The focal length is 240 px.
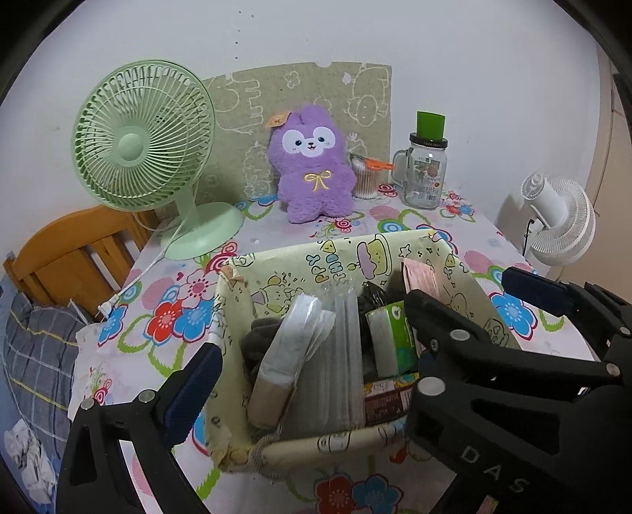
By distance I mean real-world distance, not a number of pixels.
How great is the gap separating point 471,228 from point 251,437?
1.493ft

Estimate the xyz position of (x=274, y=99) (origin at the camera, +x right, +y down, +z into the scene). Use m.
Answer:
(-0.086, -0.343, 0.373)

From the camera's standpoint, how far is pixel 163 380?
0.698 ft

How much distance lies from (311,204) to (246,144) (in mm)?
205

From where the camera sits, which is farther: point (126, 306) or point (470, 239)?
point (470, 239)

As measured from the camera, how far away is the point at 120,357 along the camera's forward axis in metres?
0.228

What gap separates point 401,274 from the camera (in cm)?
23.0

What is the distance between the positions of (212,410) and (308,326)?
0.078 m

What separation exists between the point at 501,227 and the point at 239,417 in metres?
0.934

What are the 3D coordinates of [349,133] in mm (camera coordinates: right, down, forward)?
(64, -301, 443)

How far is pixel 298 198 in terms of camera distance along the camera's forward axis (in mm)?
387

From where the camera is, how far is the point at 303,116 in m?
0.380

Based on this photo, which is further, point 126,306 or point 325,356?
point 126,306

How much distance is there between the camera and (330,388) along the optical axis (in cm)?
14.0

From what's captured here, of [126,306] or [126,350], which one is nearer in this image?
[126,350]

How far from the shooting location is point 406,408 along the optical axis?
0.138 metres

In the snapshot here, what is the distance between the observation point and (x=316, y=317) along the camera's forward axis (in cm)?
15.4

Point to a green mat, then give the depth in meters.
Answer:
(300,99), 0.382 meters

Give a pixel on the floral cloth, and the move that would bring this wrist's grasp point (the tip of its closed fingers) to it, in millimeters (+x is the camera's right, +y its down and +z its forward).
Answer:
[130, 348], offset (-248, 60, 110)
